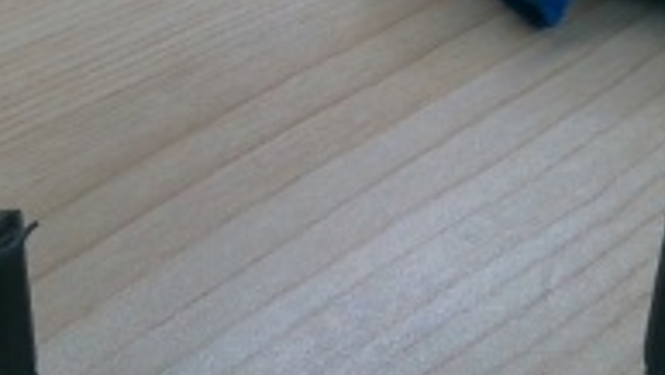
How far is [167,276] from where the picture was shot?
13.0cm

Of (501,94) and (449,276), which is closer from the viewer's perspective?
(449,276)

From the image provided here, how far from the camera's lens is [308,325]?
5.03 inches

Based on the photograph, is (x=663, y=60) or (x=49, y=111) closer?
(x=49, y=111)

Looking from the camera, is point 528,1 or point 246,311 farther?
point 528,1

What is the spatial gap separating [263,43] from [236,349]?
69 millimetres

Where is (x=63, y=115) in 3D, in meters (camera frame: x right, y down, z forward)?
(-0.054, -0.015, 0.146)

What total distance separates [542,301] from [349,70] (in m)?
0.06

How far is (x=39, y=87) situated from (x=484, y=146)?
0.09m

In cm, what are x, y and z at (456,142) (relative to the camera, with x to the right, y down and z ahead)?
(2.4, -0.9, 15.2)

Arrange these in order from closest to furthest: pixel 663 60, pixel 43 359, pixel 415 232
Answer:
pixel 43 359, pixel 415 232, pixel 663 60

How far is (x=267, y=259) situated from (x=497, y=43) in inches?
2.88

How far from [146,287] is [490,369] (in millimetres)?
60

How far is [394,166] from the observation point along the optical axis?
0.483 feet

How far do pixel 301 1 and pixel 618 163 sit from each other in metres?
0.07

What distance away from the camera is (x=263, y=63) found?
0.519 feet

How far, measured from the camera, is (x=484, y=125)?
0.15m

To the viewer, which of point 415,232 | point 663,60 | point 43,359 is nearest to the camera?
point 43,359

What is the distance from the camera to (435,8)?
0.562 feet

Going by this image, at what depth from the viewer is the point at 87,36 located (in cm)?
15.8

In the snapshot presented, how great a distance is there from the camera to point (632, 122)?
15.9 cm

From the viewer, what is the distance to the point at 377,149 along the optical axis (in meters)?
0.15

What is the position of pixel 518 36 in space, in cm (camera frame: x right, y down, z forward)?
(4.0, -3.3, 16.9)
